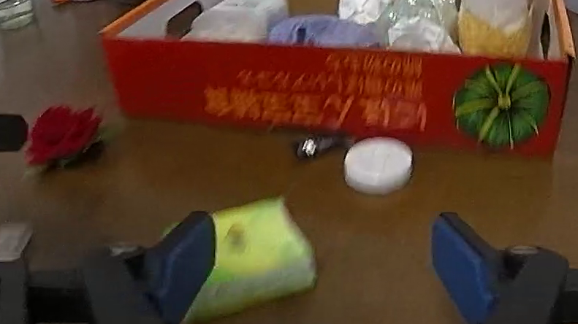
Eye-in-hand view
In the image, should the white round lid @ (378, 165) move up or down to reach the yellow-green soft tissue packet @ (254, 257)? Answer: Down.
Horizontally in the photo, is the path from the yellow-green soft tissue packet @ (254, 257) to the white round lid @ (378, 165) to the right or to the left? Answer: Right.
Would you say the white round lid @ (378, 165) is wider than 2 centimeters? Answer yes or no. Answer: Yes.
